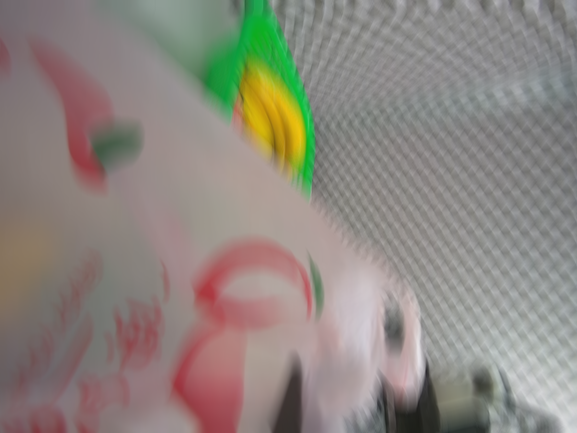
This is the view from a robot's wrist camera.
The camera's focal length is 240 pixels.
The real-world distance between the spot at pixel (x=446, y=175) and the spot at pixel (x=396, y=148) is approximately seventeen centimetres.
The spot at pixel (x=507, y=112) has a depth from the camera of seventy centimetres.
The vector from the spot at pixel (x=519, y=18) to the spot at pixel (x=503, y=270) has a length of fifty-five centimetres.
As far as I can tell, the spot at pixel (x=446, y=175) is seventy-five centimetres from the camera.
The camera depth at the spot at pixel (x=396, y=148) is eighty-two centimetres.
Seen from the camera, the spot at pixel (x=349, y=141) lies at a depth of eighty-eight centimetres.
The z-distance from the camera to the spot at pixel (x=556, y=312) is sixty-one centimetres.
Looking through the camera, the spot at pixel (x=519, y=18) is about fifty centimetres away.
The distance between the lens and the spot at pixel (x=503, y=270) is sixty-seven centimetres.
